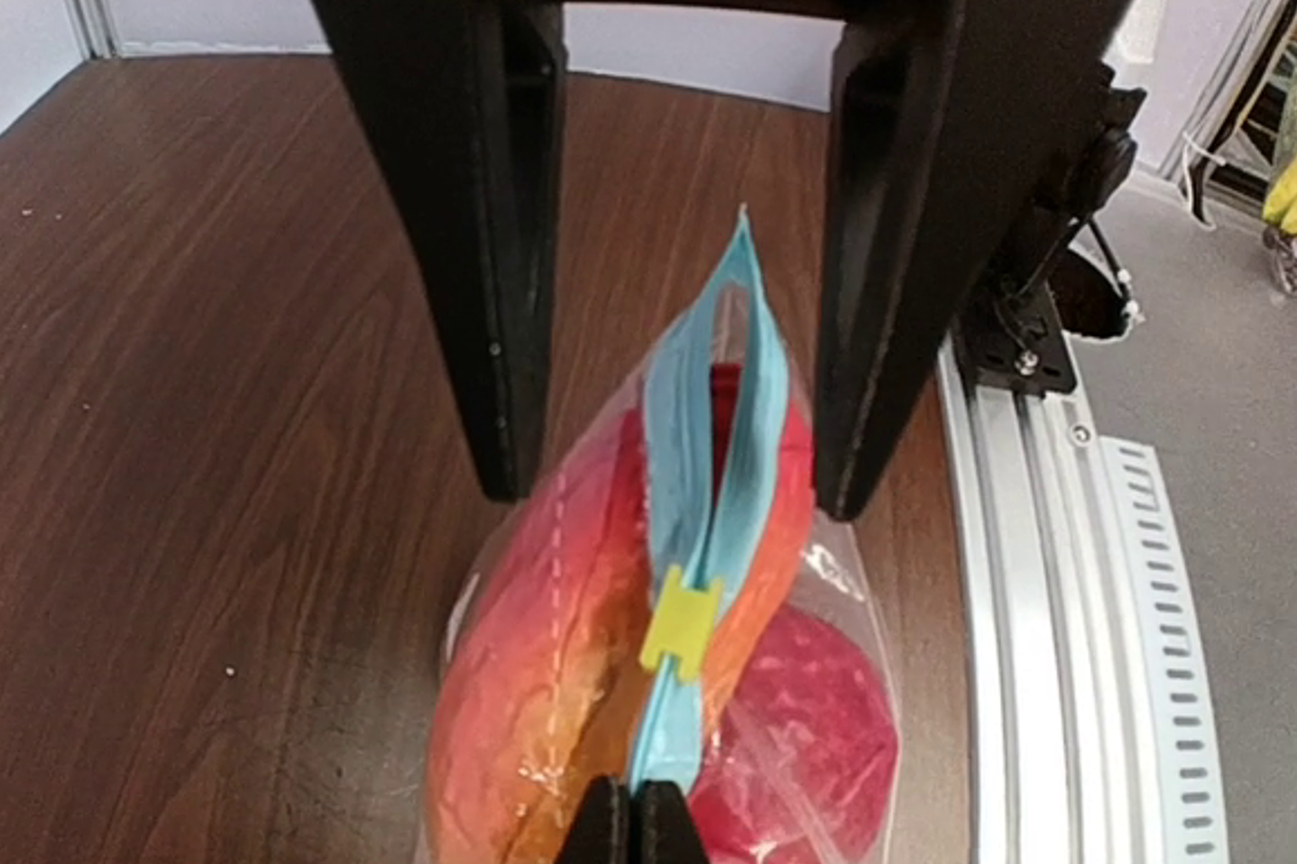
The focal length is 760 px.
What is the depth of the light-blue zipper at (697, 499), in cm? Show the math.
True size ≈ 1.8 cm
Edge pixels: (649, 497), (770, 502)
Size in pixels = √((770 − 649)² + (502 − 497)²) = 121 px
Depth = focal length × true size / size in pixels = 760 × 1.8 / 121 = 11.3 cm
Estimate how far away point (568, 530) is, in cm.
11.8
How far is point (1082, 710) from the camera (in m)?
0.252
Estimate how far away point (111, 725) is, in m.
0.218
